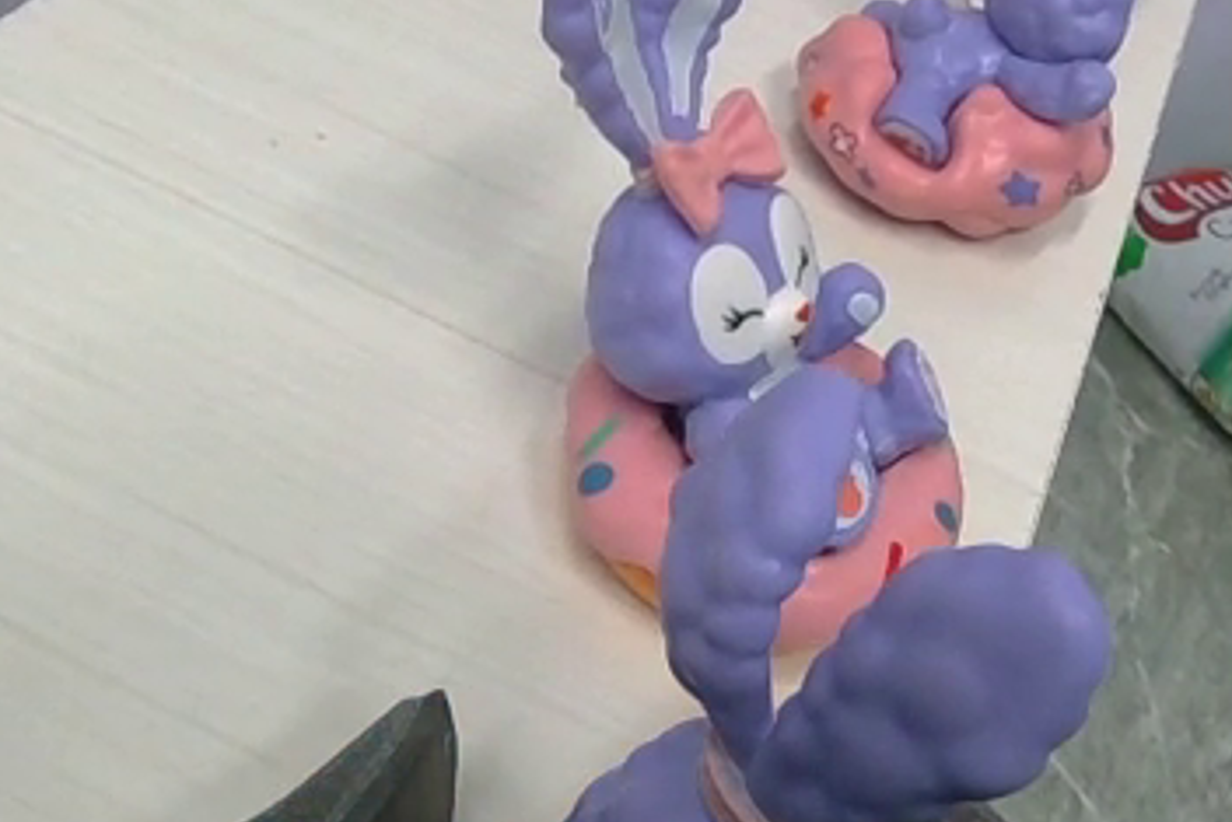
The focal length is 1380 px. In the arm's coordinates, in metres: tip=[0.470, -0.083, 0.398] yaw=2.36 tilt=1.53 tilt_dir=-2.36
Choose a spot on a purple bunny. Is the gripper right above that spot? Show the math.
Purple bunny: pixel (712, 295)
Spot straight below the gripper: (665, 745)
Offset right in the picture ~ 0.001 m
Offset up in the picture ~ 0.060 m
Picture right, in the arm's axes = (cos(yaw), sin(yaw)) = (cos(2.36), sin(2.36)) = (-0.710, 0.704)
Picture up, in the arm's axes = (-sin(yaw), cos(yaw)) = (-0.704, -0.710)
Move = offset right * picture right + offset up * picture up = 0.001 * (-0.710, 0.704) + 0.060 * (-0.704, -0.710) = (-0.043, -0.042) m
New position = tip + move = (0.470, -0.083) + (-0.043, -0.042) = (0.427, -0.125) m
Length of the move = sqrt((-0.043)**2 + (-0.042)**2) = 0.060 m
Lined up (within 0.02 m)? 0.060 >= 0.02, so no
